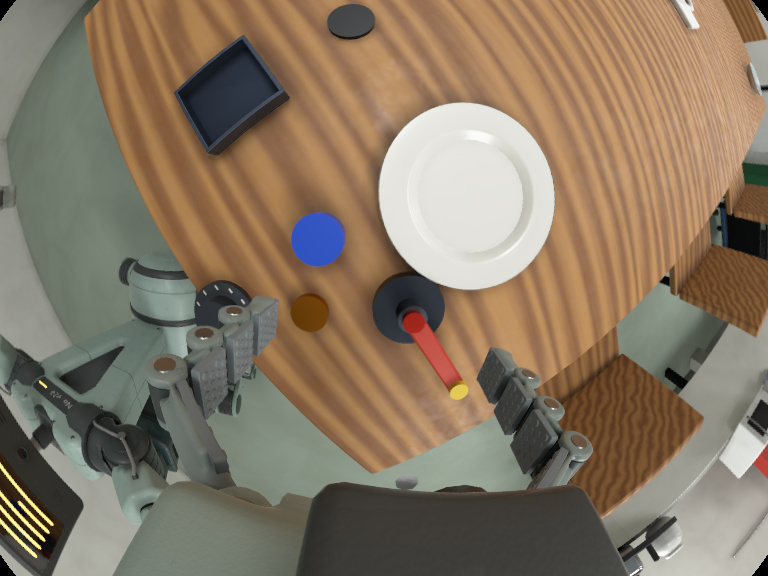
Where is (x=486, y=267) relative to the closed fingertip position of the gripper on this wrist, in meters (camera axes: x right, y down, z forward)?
(0.144, -0.058, 0.230)

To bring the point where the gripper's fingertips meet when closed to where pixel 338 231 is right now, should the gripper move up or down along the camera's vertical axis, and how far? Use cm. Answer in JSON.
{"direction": "up", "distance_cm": 9.7}

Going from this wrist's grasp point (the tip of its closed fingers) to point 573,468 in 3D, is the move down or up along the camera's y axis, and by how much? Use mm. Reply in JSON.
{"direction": "down", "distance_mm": 35}

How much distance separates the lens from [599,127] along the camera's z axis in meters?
0.331

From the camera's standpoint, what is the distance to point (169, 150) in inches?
12.07

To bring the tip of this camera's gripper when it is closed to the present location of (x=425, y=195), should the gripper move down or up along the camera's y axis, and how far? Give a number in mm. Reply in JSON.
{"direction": "up", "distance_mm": 151}

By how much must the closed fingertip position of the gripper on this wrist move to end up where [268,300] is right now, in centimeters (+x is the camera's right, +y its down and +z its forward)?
(-5.7, -2.3, -1.5)

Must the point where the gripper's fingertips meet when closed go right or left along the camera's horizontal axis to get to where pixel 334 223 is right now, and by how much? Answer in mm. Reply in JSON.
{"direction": "left", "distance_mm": 59}

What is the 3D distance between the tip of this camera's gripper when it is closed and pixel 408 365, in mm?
303

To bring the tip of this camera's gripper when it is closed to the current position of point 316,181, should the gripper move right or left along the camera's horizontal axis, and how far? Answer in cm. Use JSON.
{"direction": "left", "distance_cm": 8.8}

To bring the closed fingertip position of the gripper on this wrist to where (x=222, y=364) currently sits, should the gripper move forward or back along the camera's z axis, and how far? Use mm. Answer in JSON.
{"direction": "back", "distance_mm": 61}

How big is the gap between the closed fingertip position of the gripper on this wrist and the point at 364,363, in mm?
294

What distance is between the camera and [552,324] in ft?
1.414

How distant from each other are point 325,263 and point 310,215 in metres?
0.062

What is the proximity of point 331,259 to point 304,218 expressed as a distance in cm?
6.0

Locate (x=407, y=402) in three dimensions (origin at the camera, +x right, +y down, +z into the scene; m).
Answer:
(0.040, 0.196, 0.455)

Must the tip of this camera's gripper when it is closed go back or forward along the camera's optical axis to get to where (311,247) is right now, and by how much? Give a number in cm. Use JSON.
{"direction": "forward", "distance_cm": 18.8}

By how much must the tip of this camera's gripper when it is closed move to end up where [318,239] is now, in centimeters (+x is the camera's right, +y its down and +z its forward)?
(-7.9, -8.8, 18.6)

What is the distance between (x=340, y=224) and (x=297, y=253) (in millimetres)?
64

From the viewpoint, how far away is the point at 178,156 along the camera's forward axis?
312 mm
